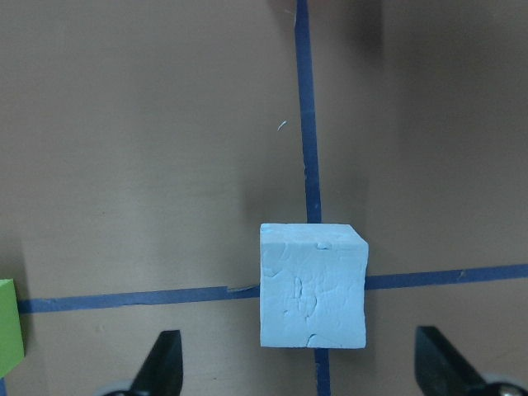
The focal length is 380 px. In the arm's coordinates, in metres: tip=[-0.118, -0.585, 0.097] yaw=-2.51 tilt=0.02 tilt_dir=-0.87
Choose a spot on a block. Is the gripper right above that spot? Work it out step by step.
Block: at (312, 263)
Going straight down, the gripper lands at: (289, 296)
Error right in the picture ≈ 0.012 m
Error up in the picture ≈ 0.018 m
Picture right, in the arm's axes = (cos(yaw), sin(yaw)) = (cos(-2.51), sin(-2.51)) = (-0.807, -0.590)
Picture up, in the arm's axes = (-sin(yaw), cos(yaw)) = (0.590, -0.807)
Move = error right · picture right + error up · picture up = 0.012 · (-0.807, -0.590) + 0.018 · (0.590, -0.807) = (0.001, -0.022) m
Target = tip + move = (-0.118, -0.585) + (0.001, -0.022) = (-0.117, -0.607) m
Distance to move = √(0.001² + (-0.022)²) = 0.022 m
Lined up (within 0.02 m)? 0.022 ≥ 0.02, so no
